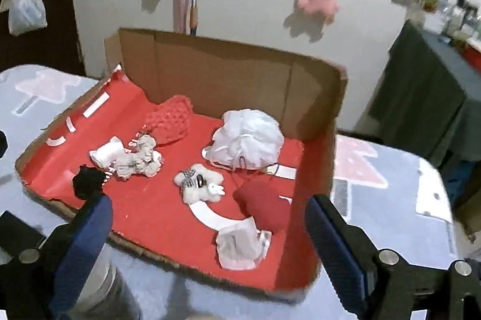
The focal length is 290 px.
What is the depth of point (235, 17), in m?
1.341
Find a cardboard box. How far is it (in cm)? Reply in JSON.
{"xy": [223, 75], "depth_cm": 42.4}
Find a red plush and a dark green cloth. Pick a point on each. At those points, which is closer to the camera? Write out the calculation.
Red plush: pixel (257, 198), depth ≈ 31.5 cm
Dark green cloth: pixel (434, 105), depth ≈ 69.3 cm
Compare the depths: 31.5 < 69.3
Answer: red plush
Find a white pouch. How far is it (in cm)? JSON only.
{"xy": [27, 8], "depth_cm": 112.0}
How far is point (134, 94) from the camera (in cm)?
48.1
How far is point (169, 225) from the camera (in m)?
0.314
